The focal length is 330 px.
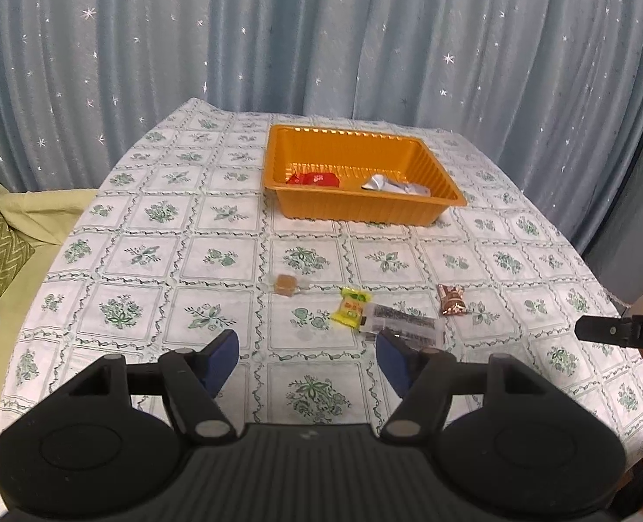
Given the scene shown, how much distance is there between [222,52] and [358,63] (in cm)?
35.0

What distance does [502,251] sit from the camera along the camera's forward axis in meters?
0.449

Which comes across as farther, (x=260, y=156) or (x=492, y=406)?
(x=260, y=156)

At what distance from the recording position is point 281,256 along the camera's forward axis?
38.7cm

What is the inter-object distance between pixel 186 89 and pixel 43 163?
0.582m

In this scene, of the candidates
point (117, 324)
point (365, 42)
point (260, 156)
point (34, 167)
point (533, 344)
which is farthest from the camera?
point (34, 167)

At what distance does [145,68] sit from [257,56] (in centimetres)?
30.1

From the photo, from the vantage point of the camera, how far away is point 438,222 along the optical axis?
47.8cm

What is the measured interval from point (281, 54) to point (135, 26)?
1.316 feet

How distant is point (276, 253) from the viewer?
38.9 centimetres

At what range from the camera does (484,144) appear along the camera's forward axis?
0.965m

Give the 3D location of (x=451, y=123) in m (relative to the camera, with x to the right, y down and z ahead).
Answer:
(0.384, -0.398, 0.839)

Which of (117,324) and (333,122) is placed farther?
(333,122)

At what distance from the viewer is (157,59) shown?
25.30 inches

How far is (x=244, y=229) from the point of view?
1.360 ft

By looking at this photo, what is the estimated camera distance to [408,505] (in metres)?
0.040

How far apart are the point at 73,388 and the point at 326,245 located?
0.356 metres

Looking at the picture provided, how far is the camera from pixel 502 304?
1.208ft

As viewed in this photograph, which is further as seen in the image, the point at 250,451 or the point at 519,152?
the point at 519,152

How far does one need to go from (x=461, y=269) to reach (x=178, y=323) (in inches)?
13.79

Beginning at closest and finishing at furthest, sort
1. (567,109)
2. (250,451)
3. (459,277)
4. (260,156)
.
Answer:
1. (250,451)
2. (459,277)
3. (260,156)
4. (567,109)

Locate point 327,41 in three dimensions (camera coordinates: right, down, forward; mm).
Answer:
(21, -528, 659)

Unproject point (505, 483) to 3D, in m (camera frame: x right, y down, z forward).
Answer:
(0.033, 0.039, 0.040)
